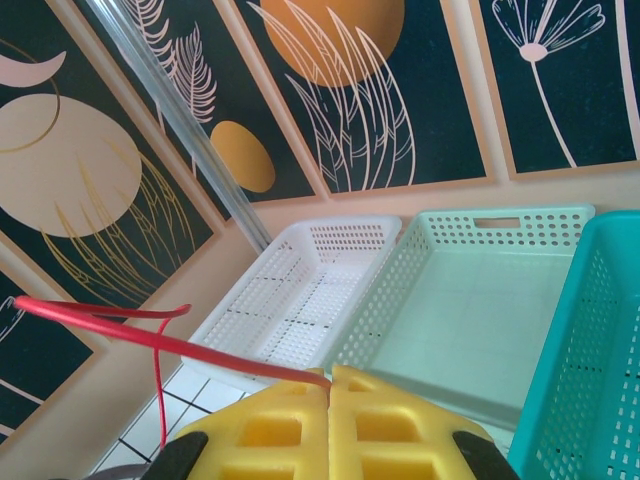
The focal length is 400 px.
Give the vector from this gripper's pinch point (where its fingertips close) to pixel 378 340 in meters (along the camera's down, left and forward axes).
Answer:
(0.105, -0.083, 0.480)

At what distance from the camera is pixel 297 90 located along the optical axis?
26.56 inches

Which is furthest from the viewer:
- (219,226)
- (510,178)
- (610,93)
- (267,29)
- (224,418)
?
(219,226)

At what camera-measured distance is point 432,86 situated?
1.814ft

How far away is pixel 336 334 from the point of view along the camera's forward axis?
497 millimetres

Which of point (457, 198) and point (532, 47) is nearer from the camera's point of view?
point (532, 47)

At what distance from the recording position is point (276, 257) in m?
0.755

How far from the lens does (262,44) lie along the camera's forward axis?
0.648 m

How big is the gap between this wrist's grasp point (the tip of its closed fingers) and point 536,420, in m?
0.301

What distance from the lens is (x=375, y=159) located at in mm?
688

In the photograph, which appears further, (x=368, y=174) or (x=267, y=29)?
(x=368, y=174)

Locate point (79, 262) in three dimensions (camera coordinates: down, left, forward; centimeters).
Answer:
(3.3, 44.0, 71.8)

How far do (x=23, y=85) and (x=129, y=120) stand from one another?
0.176 meters

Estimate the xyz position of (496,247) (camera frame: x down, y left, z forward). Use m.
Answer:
(0.005, -0.276, 0.614)

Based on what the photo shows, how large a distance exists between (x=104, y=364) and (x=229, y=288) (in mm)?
311

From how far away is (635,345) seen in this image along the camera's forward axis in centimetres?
42.5

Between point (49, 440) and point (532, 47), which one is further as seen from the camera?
point (49, 440)

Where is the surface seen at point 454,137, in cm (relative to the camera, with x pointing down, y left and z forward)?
(-15.9, -20.1, 58.7)

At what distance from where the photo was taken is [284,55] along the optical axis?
2.100ft

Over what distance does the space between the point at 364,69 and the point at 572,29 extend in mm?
265

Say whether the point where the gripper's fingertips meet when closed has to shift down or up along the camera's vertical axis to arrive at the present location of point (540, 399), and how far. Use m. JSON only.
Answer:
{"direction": "down", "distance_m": 0.095}

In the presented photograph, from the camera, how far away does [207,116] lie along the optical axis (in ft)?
2.743

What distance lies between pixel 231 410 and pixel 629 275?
1.763 feet

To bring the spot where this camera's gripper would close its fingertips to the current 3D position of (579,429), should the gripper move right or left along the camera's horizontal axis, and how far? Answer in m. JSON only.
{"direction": "right", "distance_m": 0.237}

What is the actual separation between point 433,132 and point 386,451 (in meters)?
0.600

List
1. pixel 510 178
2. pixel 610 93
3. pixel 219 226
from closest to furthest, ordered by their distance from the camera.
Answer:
1. pixel 610 93
2. pixel 510 178
3. pixel 219 226

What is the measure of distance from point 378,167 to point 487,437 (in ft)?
2.169
